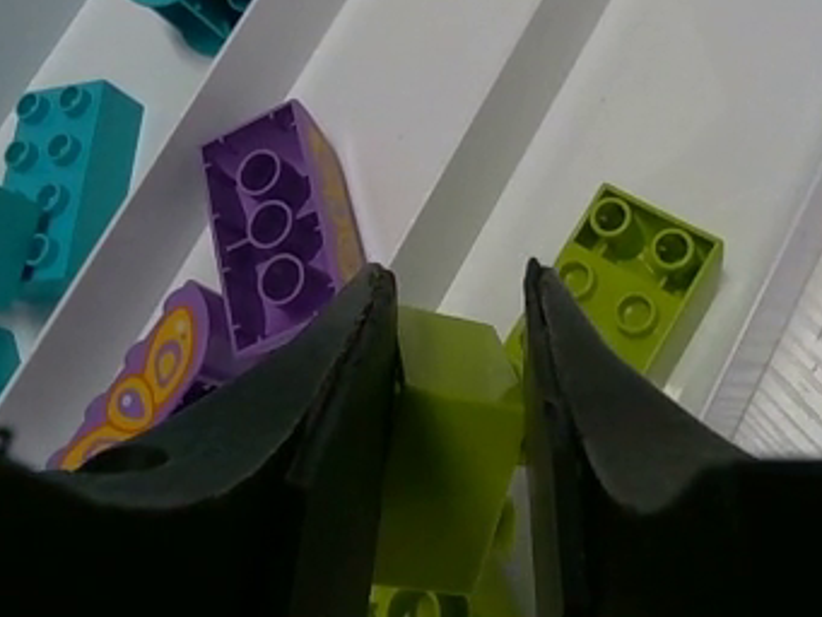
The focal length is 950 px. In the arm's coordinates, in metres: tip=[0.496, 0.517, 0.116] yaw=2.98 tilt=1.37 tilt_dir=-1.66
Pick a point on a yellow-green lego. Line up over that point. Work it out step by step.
Yellow-green lego: at (447, 437)
Going straight down, the gripper lands at: (508, 334)
Error right in the picture ≈ 0.000 m
Error up in the picture ≈ -0.022 m
Picture right, in the arm's axes = (cos(yaw), sin(yaw)) = (cos(2.98), sin(2.98)) = (-0.987, 0.161)
Picture up, in the arm's axes = (-sin(yaw), cos(yaw)) = (-0.161, -0.987)
Move = error right × picture right + error up × picture up = 0.000 × (-0.987, 0.161) + (-0.022) × (-0.161, -0.987) = (0.004, 0.022) m
New position = tip + move = (0.496, 0.517) + (0.004, 0.022) = (0.500, 0.539) m
Distance to move = √(0.004² + 0.022²) = 0.022 m
Lined up to begin with (within 0.02 m)? 0.022 ≥ 0.02, so no
